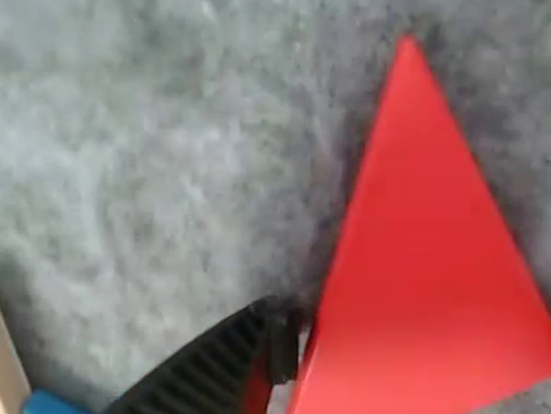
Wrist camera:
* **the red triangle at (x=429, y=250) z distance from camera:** 101 millimeters.
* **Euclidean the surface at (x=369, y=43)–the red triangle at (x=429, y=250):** 36 millimeters.
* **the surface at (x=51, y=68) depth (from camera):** 104 millimeters.
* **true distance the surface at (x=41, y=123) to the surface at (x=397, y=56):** 63 millimeters.
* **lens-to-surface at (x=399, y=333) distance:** 106 millimeters.
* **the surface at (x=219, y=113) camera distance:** 103 millimeters.
